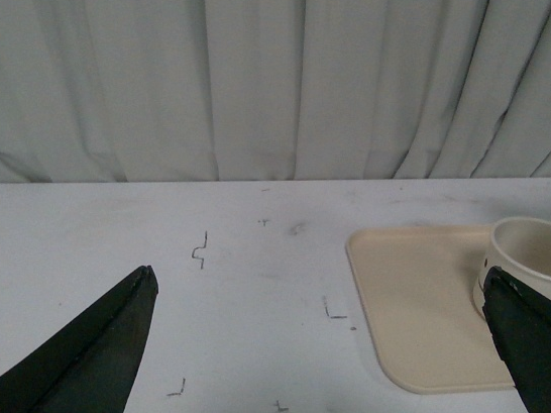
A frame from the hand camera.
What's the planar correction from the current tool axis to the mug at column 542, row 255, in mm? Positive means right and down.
[+259, +191]
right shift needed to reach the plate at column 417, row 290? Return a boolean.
True
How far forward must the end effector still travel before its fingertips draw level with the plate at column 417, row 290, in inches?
9.5
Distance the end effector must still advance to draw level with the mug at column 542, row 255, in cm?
23.2
